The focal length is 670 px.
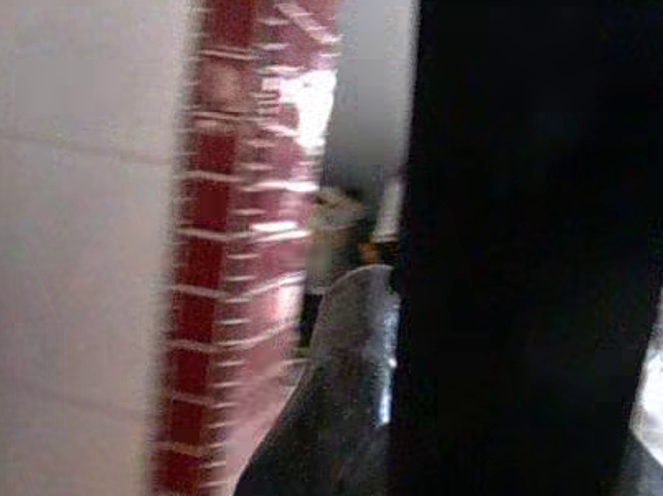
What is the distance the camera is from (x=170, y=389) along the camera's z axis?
2.025ft

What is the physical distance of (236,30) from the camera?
21.26 inches

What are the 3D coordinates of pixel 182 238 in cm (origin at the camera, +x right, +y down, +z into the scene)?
(-12.7, -0.8, 59.2)

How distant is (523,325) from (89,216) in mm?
615

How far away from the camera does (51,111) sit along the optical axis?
2.015ft

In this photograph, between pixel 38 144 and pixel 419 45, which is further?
pixel 38 144

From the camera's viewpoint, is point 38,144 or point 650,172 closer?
point 650,172

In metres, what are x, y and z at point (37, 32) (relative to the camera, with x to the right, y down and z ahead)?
(-0.247, -0.181, 0.602)

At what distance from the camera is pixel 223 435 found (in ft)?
2.021

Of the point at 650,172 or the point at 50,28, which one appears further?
the point at 50,28

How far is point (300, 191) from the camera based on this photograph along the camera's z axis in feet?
2.146

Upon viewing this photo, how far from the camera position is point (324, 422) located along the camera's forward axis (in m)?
0.068

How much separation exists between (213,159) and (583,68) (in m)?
0.538

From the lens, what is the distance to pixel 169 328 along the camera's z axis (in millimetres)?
610

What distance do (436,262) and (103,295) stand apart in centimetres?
61.7

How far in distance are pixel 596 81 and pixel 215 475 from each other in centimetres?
62.5

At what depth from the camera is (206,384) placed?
606mm

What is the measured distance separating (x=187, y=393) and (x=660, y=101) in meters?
0.602

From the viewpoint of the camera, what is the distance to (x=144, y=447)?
0.633m

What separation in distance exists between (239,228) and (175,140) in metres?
0.090

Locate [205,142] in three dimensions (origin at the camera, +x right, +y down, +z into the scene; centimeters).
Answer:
(-10.3, -8.6, 57.0)
